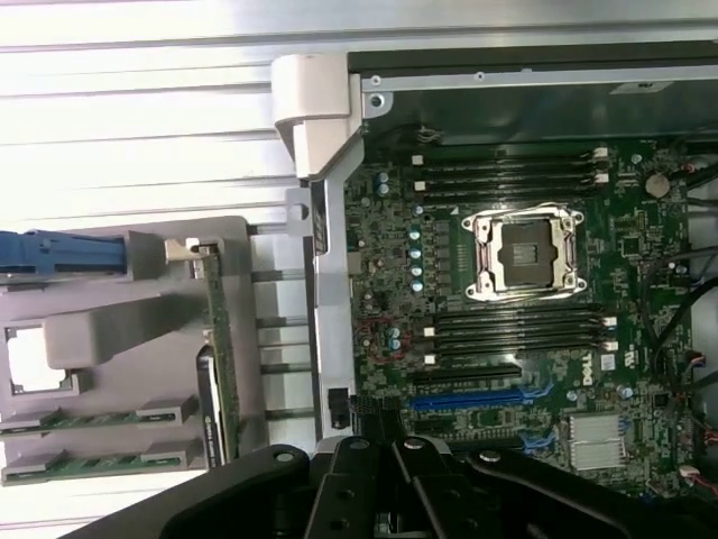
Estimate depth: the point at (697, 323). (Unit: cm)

Approximately 38.4 centimetres.

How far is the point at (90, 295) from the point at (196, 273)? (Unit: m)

Approximately 0.137 metres.

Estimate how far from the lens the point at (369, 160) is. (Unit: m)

Approximately 0.359 metres.

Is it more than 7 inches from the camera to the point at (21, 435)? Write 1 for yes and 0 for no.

1

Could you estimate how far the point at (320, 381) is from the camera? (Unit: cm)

Approximately 21.4 centimetres.

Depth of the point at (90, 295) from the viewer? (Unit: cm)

Approximately 36.4 centimetres.

